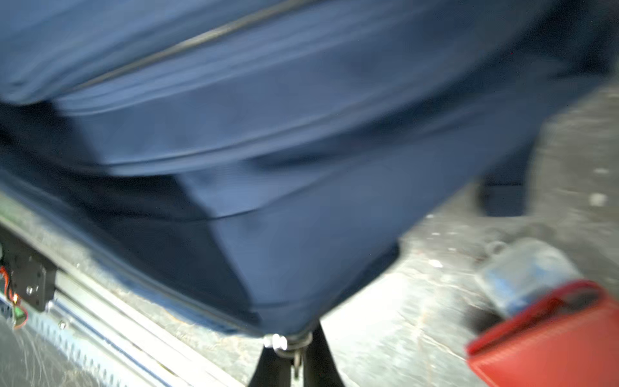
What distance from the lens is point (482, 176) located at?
0.412 feet

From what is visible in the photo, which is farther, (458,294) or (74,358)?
(74,358)

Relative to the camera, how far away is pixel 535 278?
0.123 meters

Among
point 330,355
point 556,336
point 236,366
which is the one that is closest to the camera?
point 330,355

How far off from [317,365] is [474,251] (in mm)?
134

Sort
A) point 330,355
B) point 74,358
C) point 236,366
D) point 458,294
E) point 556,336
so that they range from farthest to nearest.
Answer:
1. point 74,358
2. point 236,366
3. point 458,294
4. point 556,336
5. point 330,355

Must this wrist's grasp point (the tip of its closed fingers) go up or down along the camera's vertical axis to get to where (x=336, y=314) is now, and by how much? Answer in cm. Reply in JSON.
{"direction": "down", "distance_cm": 4.1}

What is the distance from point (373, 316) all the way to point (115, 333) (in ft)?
0.947

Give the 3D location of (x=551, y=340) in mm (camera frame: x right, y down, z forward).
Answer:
(131, 71, 113)

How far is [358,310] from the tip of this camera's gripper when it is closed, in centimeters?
9.4

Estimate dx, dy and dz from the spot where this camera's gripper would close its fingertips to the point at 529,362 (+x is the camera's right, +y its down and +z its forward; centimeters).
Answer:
(12.3, 3.4, 2.2)

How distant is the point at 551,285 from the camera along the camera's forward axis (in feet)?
0.390

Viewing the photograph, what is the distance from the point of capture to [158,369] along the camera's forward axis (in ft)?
0.797

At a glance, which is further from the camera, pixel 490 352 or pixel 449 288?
pixel 449 288

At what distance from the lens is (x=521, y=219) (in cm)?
13.1

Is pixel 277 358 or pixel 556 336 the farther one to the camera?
pixel 556 336

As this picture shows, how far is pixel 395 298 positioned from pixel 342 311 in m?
0.042

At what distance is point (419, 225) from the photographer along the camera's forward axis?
14.6 centimetres

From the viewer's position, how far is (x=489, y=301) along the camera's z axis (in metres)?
0.144

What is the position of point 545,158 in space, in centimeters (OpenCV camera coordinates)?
(13.8, -1.8, 12.2)

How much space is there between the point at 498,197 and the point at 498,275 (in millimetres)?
44

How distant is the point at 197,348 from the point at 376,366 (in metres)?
0.175

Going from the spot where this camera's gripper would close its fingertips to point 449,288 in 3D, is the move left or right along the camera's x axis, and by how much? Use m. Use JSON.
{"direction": "right", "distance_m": 0.102}

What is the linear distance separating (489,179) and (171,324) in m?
0.297

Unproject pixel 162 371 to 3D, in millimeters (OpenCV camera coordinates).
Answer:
(-154, 185, 242)

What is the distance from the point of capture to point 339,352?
0.594ft

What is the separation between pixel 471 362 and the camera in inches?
5.04
